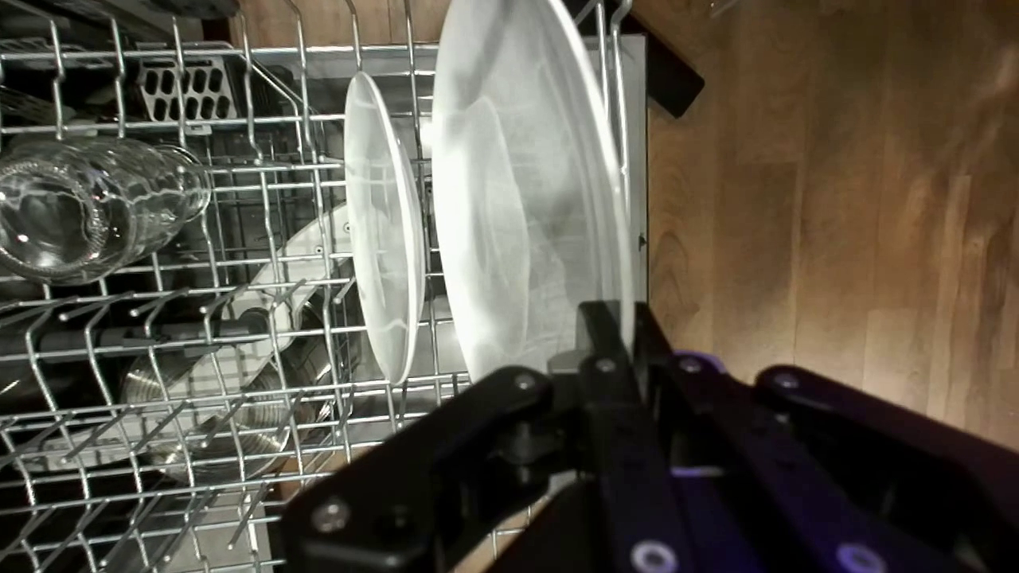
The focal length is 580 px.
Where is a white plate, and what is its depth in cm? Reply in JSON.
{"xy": [387, 233], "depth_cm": 42.3}
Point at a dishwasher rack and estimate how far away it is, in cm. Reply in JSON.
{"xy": [150, 522], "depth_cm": 49.3}
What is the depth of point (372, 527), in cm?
8.3
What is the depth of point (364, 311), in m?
0.461
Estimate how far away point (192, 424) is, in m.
0.504
